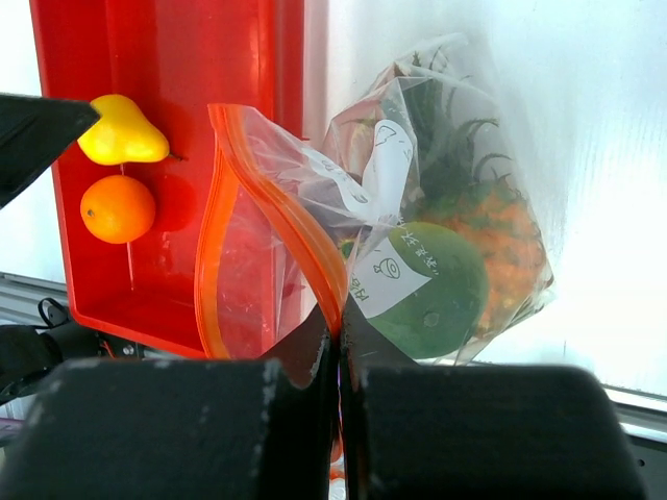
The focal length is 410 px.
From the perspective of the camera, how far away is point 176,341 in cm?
43.2

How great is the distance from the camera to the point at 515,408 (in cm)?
2.9

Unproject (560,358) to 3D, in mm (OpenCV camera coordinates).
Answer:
(192, 91, 328)

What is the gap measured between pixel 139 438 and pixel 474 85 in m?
0.349

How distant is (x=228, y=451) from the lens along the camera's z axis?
1.10 inches

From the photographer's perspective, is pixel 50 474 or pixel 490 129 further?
pixel 490 129

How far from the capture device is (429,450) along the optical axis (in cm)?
2.8

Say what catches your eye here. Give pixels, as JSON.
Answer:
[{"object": "zipper", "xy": [205, 250]}]

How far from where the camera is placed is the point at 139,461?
28 millimetres

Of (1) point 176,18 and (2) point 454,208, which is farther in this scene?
(1) point 176,18

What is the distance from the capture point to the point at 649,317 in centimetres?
29.7

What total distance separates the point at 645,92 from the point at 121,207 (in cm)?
48.1

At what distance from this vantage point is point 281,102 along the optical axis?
327 millimetres

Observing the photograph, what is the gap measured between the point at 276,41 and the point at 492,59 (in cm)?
17.0

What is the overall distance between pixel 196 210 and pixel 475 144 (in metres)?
0.305

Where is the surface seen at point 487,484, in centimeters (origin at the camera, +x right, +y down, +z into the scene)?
(1.1, 1.6, 2.6)

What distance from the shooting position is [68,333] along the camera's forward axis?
545 mm

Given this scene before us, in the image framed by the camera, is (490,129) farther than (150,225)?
No
